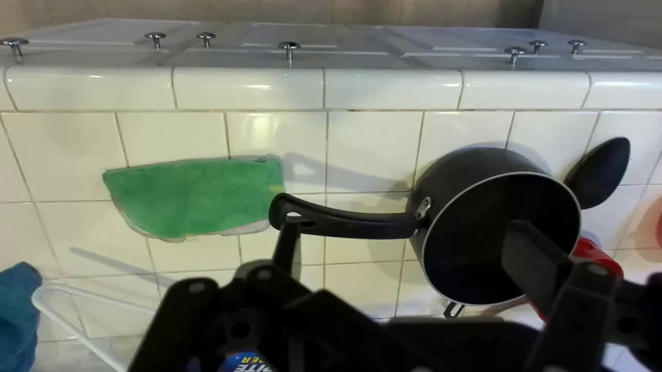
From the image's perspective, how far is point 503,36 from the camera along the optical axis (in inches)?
22.64

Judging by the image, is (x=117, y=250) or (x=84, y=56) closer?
(x=84, y=56)

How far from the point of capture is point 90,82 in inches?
15.22

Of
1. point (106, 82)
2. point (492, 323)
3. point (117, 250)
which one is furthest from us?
point (117, 250)

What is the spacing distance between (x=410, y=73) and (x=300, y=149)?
149mm

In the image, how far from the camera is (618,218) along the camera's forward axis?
0.538 meters

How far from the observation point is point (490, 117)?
44.4 centimetres

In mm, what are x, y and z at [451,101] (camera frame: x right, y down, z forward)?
(133, -100, 430)

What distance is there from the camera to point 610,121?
0.463 metres

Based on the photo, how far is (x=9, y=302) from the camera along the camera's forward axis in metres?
0.489

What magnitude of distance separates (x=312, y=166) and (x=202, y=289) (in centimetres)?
35.2

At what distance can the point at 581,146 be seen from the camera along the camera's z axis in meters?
0.477

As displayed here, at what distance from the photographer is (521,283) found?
147 millimetres

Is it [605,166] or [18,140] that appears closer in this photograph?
[18,140]

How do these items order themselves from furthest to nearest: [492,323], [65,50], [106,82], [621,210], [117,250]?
[621,210], [117,250], [65,50], [106,82], [492,323]

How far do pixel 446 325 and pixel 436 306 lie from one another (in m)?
0.528

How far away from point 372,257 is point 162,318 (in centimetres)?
44.8

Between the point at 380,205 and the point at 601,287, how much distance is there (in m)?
0.382

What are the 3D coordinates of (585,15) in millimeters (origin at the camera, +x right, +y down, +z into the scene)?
(447, -310, 675)

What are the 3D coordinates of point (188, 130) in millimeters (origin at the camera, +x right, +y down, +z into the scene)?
(-160, -64, 419)

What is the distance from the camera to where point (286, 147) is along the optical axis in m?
0.439

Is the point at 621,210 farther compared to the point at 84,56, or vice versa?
the point at 621,210

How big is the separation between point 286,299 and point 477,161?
37.9cm
